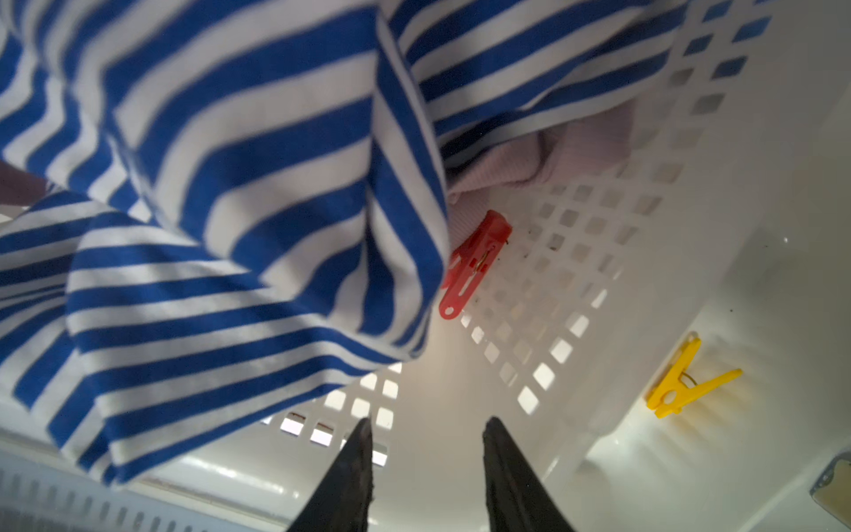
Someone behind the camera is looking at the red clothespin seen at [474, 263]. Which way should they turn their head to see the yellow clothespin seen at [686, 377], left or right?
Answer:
right
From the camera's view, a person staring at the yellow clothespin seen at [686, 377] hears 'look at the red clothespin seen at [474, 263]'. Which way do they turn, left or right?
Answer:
left
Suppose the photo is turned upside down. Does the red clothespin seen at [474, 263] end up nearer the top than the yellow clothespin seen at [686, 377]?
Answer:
no
